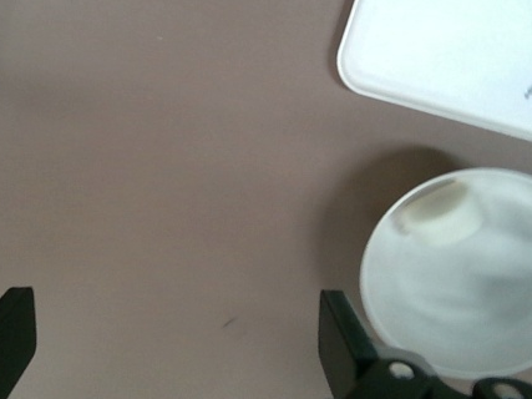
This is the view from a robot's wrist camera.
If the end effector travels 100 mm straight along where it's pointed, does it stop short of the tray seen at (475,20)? yes
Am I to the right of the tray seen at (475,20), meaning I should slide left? no
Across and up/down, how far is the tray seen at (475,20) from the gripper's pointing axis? right: 257 mm / up: 143 mm
